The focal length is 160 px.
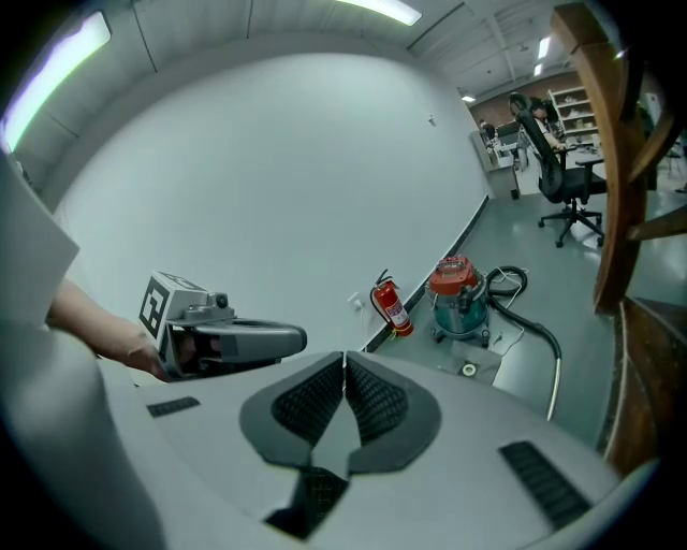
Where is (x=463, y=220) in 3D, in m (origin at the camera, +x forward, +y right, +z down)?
(1.489, 1.321, -0.565)

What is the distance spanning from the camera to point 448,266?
2.371 ft

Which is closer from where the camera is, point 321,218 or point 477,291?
point 477,291

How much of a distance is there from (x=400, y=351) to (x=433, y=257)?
2.710 feet

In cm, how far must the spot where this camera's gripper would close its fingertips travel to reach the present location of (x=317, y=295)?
79.5

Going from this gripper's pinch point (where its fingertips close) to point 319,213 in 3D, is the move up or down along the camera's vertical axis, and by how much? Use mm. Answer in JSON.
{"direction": "up", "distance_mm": 374}

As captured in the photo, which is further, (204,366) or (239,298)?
(239,298)

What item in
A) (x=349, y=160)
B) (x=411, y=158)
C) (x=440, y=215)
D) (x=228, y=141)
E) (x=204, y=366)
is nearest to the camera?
(x=204, y=366)

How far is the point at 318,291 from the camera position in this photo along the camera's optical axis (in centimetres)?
88.6

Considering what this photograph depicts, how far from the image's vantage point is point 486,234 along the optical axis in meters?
1.357

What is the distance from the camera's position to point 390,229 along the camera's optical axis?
3.449 feet

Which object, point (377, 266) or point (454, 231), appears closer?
point (377, 266)

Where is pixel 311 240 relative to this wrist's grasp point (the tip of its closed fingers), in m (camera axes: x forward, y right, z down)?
(0.737, -0.159, -0.224)

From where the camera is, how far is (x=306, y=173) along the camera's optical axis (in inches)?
31.06

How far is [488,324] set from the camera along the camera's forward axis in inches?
28.51

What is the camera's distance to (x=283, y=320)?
821 millimetres

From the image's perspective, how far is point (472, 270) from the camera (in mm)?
643

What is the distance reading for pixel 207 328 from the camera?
11.4 cm

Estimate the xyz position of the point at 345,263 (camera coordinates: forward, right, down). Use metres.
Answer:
(0.937, 0.013, -0.049)

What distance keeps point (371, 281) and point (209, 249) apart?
0.925 metres

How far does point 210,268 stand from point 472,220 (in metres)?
2.467

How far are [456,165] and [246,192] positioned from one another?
2070 millimetres

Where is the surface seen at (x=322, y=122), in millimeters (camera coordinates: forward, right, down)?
(782, -126, -922)

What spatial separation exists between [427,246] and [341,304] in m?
0.864

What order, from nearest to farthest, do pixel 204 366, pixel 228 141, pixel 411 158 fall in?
pixel 204 366
pixel 228 141
pixel 411 158

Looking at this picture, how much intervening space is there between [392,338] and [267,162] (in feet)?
4.408

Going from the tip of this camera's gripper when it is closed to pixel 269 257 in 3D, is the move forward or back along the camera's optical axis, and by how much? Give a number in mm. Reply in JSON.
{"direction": "forward", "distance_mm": 657}
